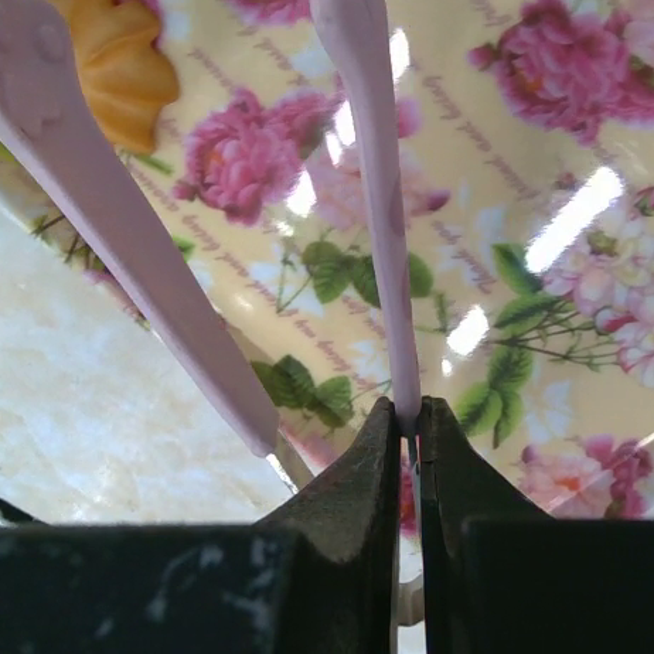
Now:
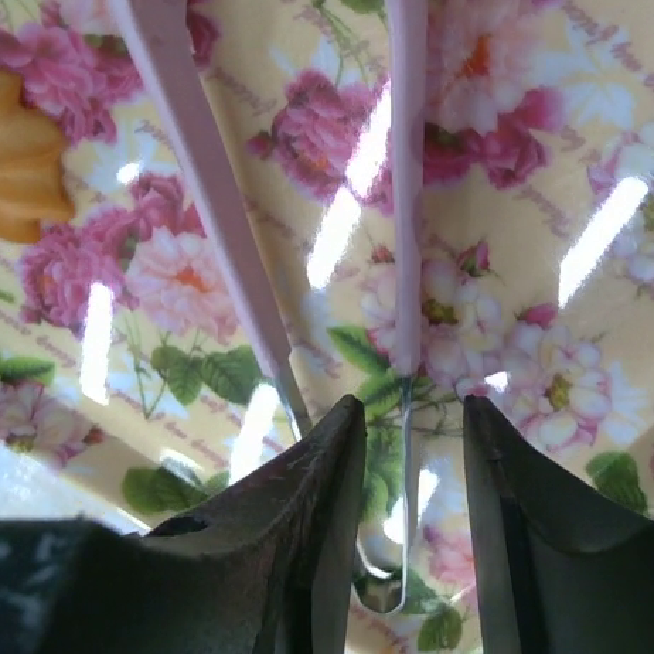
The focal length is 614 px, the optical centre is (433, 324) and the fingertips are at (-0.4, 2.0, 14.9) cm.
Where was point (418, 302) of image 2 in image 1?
[587, 231]
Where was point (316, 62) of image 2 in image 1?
out of view
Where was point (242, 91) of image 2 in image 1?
[481, 0]
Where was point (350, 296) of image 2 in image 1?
[524, 217]
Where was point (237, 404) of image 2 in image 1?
[378, 308]
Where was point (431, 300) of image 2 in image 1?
[598, 232]
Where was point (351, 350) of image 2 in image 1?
[509, 269]
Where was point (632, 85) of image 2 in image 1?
out of view
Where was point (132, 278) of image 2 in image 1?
[309, 167]
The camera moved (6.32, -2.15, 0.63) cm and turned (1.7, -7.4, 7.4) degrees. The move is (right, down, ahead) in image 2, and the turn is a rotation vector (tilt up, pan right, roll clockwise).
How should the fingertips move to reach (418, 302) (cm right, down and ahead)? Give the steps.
In image 1: (587, 231)
Lens distortion: small
Without the rotation = (587, 231) rotated by (-1.7, 7.4, -7.4) degrees = (661, 221)
Parallax in x = 661 - 418 = 243 px
Pixels from centre = 661 - 433 = 228 px
Depth = (focal length * move right - pixels from centre * move ahead) / parallax = (614 * 6.32 - 228 * 0.63) / 243 = (3880.48 - 143.64) / 243 = 3736.84 / 243 = 15.4 cm
Right of the camera = (x - centre x) * depth / focal length = (418 - 433) * 15.4 / 614 = -0.4 cm
Down from the camera = (y - centre y) * depth / focal length = (302 - 324) * 15.4 / 614 = -0.6 cm
From the fingertips = (right, down, depth) - fingertips = (-0.4, -0.6, 15.4) - (-0.4, 2.0, 14.9) = (0.0, -2.6, 0.5) cm
Is that point where the fingertips would close? no
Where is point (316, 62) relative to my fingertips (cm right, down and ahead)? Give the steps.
In image 1: out of view, so can't triangulate
Depth by eye: about 13.4 cm
Right of the camera = (x - centre x) * depth / focal length = (316 - 433) * 13.4 / 614 = -2.6 cm
Down from the camera = (y - centre y) * depth / focal length = (62 - 324) * 13.4 / 614 = -5.7 cm
From the fingertips = (right, down, depth) - fingertips = (-2.6, -5.7, 13.4) - (-0.4, 2.0, 14.9) = (-2.2, -7.7, -1.5) cm
Is that point where the fingertips would close? no
